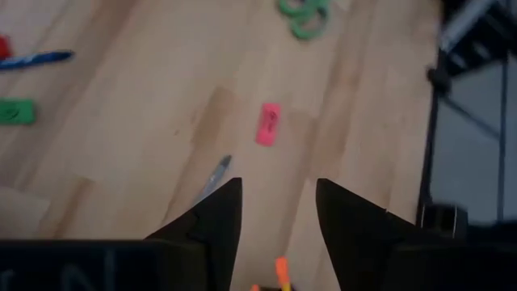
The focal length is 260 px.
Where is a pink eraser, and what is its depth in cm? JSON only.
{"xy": [266, 132], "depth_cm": 30.9}
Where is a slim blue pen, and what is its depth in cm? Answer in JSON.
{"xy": [14, 63], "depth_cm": 22.5}
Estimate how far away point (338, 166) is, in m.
0.345
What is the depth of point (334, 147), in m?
0.348
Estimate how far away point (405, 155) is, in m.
0.398
